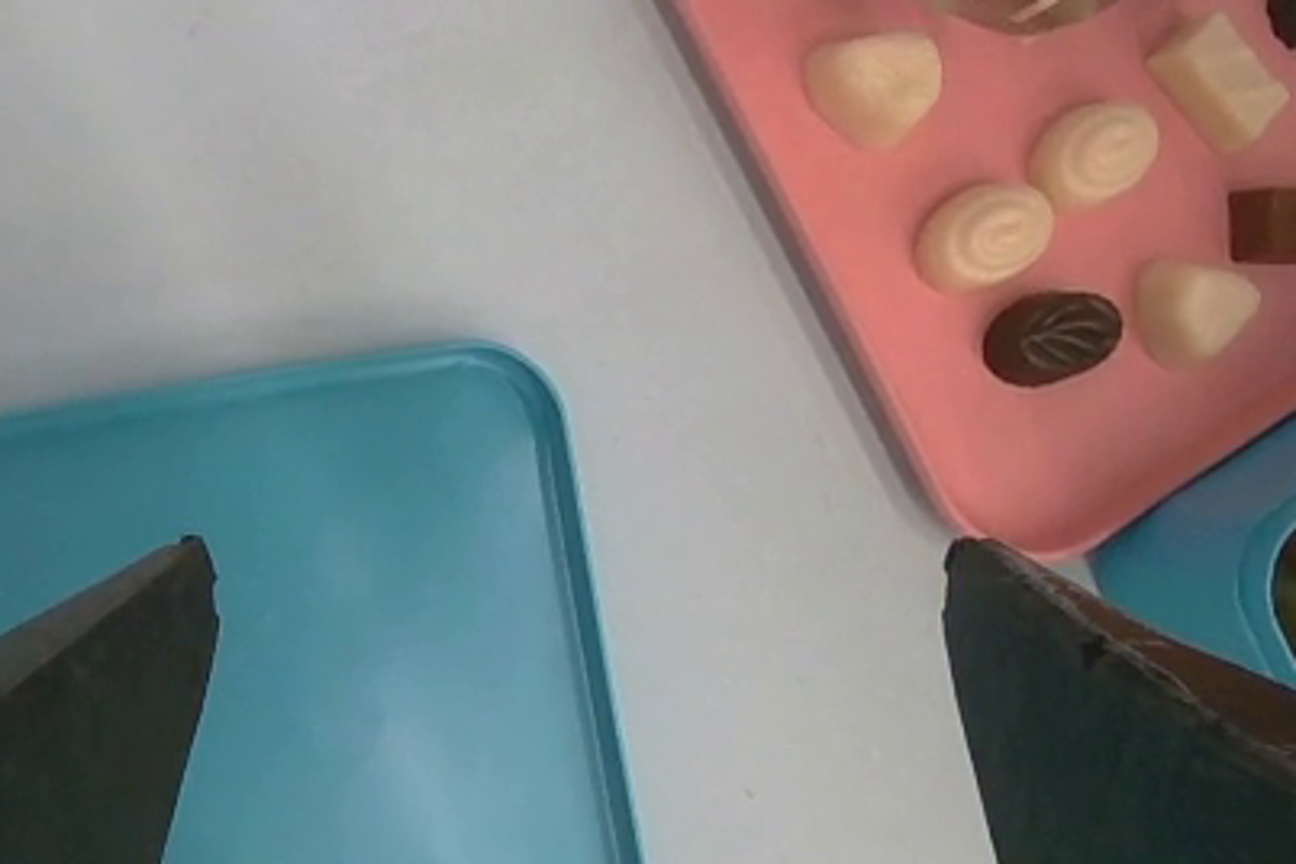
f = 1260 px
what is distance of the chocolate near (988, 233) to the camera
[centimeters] 32.4cm.
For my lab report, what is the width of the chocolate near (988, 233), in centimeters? 2.5cm.
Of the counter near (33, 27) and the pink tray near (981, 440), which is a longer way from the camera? The pink tray.
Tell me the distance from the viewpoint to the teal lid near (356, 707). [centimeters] 29.5cm.
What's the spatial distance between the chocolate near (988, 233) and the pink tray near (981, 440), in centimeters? 5.5cm.
